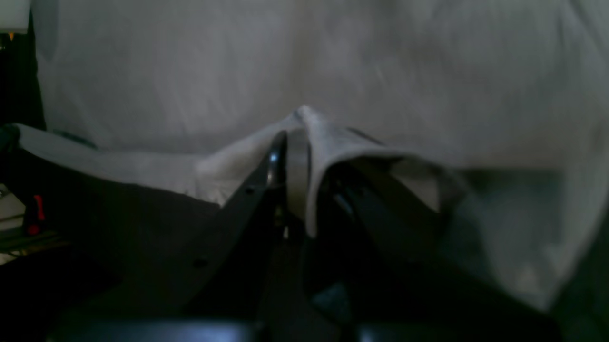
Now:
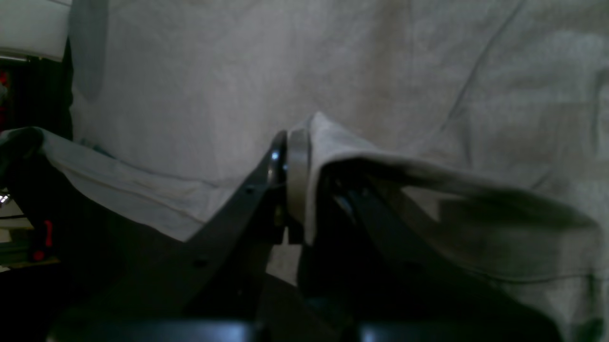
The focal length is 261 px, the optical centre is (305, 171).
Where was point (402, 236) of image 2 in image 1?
on the gripper
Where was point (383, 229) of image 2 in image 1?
on the gripper
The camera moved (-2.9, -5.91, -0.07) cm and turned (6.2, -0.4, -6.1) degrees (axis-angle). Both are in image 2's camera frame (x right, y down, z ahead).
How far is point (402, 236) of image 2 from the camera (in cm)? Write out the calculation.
Match in image 1: it moves with the camera, so can't triangulate
Depth: about 6.6 cm
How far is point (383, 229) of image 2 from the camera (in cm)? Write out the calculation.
Match in image 1: it moves with the camera, so can't triangulate
Depth: about 6.9 cm
